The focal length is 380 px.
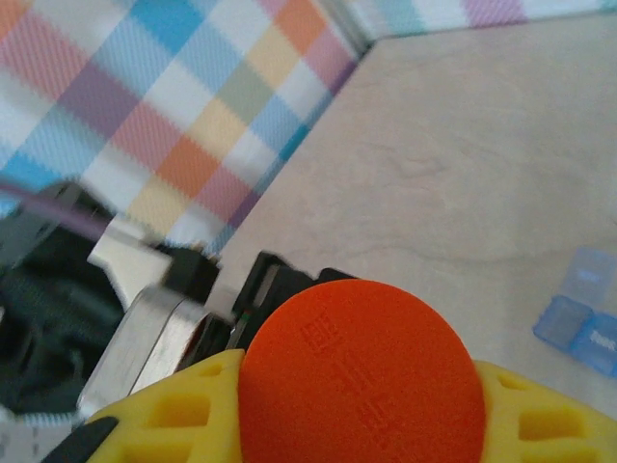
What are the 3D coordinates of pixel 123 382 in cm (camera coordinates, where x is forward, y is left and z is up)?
(10.6, 5.1, -4.2)

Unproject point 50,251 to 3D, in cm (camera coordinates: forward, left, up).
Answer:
(16.6, 11.2, -0.8)

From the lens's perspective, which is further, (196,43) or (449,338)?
(196,43)

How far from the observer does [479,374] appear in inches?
2.90

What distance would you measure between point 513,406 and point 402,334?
0.072 ft

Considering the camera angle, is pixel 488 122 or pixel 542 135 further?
pixel 488 122

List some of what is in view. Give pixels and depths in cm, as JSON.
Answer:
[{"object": "blue pill organiser", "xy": [583, 318], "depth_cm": 28.1}, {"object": "cap", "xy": [362, 367], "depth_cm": 7.3}]

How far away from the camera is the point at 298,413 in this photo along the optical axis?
7.1 centimetres

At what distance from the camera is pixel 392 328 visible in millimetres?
76

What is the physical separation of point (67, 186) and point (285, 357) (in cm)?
16.4

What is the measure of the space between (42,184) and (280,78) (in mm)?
449

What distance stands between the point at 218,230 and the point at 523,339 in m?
0.58

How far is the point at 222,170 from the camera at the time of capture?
0.73 m

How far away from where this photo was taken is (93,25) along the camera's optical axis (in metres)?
0.55

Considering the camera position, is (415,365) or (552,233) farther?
(552,233)

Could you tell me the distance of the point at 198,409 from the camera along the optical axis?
6.9 cm

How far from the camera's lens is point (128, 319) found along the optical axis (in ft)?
0.37

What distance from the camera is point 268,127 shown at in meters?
0.75
